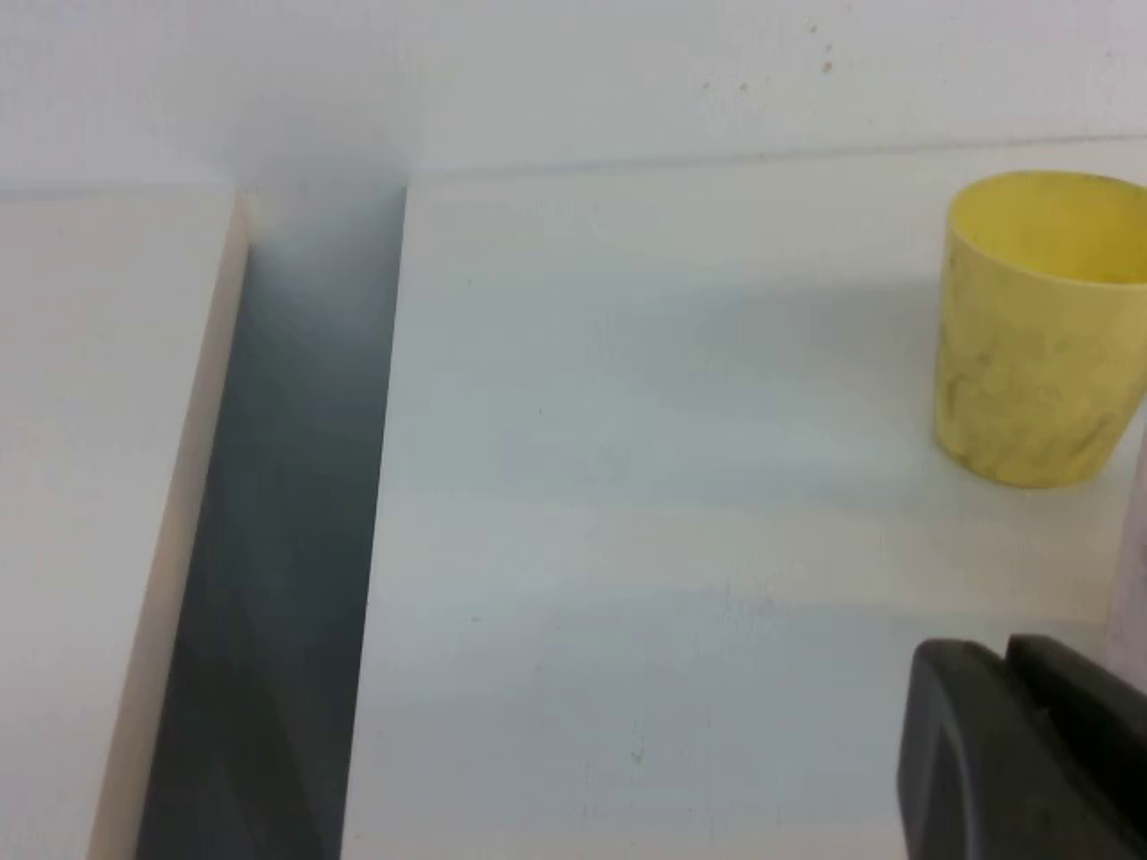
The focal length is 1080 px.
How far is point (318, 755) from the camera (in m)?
0.914
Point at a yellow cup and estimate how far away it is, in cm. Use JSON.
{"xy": [1042, 357], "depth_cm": 32.9}
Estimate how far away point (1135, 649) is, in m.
0.284
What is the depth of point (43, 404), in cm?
43.8
